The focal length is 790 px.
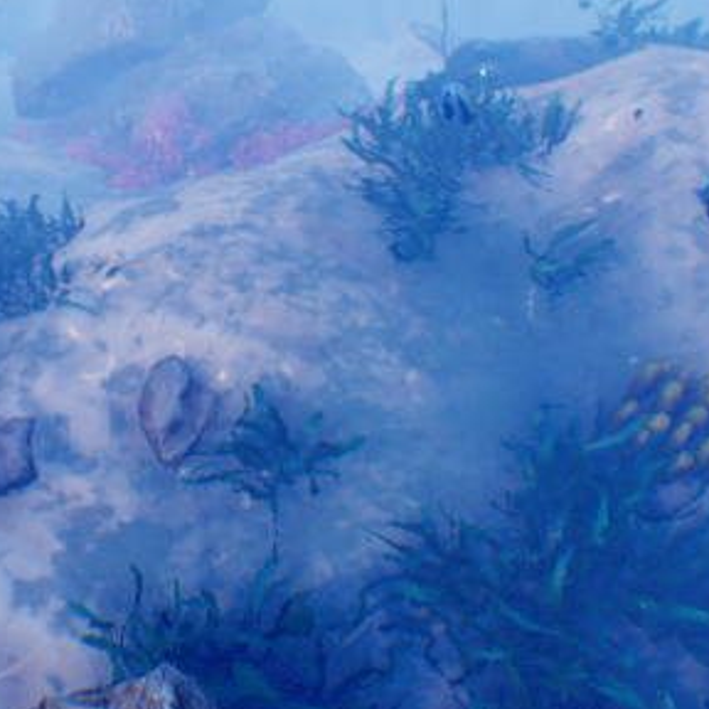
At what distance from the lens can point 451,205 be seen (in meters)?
10.8

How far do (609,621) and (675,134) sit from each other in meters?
6.00

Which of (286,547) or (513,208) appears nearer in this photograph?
(286,547)

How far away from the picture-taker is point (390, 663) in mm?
6989

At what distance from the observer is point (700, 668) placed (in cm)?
767

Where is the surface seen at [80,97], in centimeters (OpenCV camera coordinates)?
(-699, -660, 1853)

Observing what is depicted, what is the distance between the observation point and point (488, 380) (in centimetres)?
941

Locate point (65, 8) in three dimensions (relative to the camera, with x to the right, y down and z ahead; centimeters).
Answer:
(-750, -908, 1849)

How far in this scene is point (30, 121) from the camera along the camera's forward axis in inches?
750

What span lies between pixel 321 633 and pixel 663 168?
685cm

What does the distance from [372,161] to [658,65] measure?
13.8ft

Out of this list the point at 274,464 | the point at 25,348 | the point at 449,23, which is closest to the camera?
the point at 274,464

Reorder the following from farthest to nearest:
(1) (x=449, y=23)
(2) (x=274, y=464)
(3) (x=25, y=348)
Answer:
1. (1) (x=449, y=23)
2. (3) (x=25, y=348)
3. (2) (x=274, y=464)

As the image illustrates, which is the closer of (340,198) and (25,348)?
(25,348)

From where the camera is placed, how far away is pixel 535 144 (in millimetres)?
10983

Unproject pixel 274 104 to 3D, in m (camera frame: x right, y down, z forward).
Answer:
(-1.67, -5.29, 15.97)

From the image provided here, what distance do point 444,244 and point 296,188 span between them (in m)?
2.11

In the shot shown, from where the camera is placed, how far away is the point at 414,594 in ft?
23.5

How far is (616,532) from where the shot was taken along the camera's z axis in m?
7.58

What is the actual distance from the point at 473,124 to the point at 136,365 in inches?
229

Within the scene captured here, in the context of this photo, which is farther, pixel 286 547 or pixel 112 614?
pixel 286 547

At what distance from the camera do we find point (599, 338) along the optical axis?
9.89 metres

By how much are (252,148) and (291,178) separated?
13.8ft
